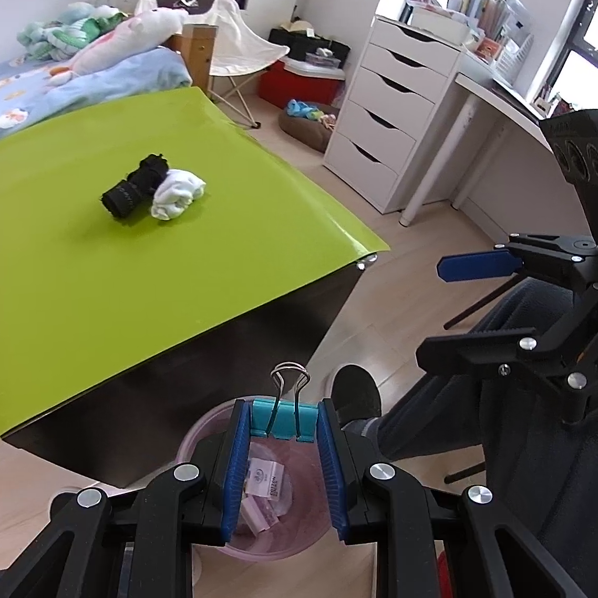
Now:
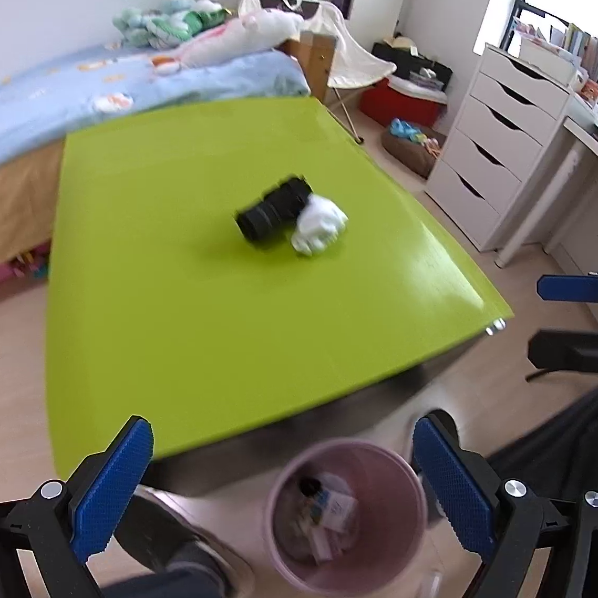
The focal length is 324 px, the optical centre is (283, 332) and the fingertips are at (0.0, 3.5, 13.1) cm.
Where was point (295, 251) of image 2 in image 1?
[155, 219]
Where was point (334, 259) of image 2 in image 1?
[194, 221]
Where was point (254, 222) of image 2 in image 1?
[115, 199]
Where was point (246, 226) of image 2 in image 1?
[110, 205]
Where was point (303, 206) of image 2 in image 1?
[163, 180]
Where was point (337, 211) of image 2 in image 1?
[193, 179]
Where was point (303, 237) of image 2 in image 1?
[159, 205]
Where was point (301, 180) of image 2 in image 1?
[158, 156]
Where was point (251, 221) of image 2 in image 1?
[113, 199]
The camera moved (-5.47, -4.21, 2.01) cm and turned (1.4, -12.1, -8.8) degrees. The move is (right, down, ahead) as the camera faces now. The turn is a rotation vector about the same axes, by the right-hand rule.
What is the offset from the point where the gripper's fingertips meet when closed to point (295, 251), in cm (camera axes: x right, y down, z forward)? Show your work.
Match in image 1: (155, 219)
Lens distortion: too large to triangulate
Depth by eye ≈ 30.1 cm
Right of the camera = (x − centre x) × depth / focal length = (295 − 283) × 30.1 / 324 = 1.1 cm
Down from the camera = (y − centre y) × depth / focal length = (251 − 332) × 30.1 / 324 = -7.5 cm
Offset = (right, down, depth) − fingertips = (1.1, -7.5, 30.1) − (0.0, 3.5, 13.1) = (1.1, -11.0, 17.0) cm
Between the fingers? no
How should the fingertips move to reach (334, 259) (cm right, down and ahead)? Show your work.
Match in image 1: (194, 221)
Lens distortion: too large to triangulate
Depth by eye ≈ 30.3 cm
Right of the camera ≈ 4.9 cm
Down from the camera ≈ -7.0 cm
Offset = (right, down, depth) − fingertips = (4.9, -7.0, 30.3) − (0.0, 3.5, 13.1) = (4.9, -10.5, 17.2) cm
Between the fingers? no
